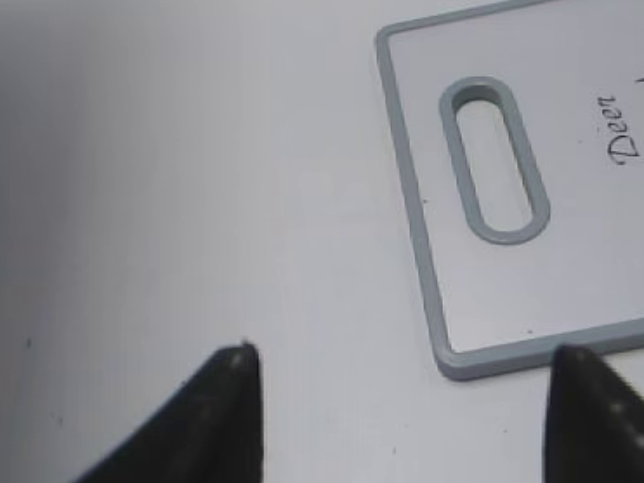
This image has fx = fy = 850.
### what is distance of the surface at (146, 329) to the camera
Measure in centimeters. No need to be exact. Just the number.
40

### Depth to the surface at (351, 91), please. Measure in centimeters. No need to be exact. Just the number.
46

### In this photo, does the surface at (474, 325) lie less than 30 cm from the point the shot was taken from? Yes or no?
no

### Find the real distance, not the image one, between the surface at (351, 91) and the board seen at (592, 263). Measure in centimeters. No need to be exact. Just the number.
17

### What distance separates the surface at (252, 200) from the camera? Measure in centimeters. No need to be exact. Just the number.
43

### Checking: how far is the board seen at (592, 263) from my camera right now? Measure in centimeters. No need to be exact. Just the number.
37

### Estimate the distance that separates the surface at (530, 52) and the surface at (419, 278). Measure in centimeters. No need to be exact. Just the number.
15

